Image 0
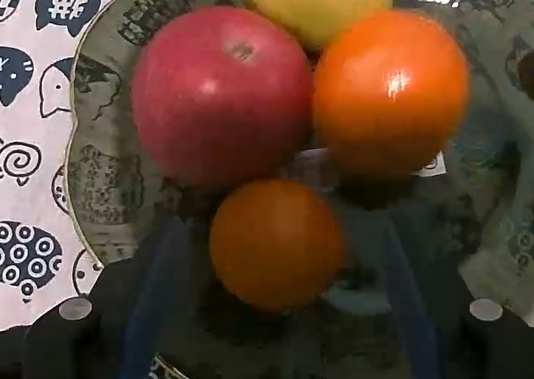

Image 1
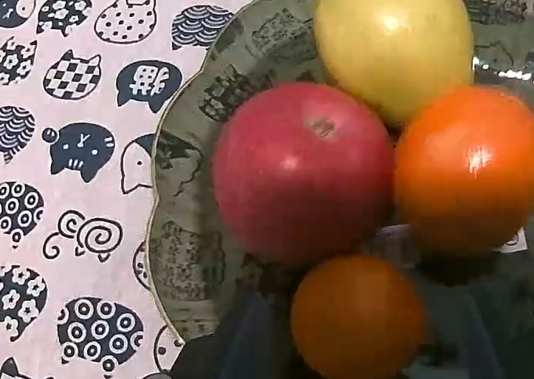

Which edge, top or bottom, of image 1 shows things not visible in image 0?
Top.

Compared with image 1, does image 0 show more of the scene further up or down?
Down.

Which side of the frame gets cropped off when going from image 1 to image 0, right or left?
Left.

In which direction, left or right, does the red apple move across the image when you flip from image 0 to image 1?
Right.

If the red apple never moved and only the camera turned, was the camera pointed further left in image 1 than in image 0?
Yes.

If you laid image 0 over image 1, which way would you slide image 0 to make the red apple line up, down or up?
Down.

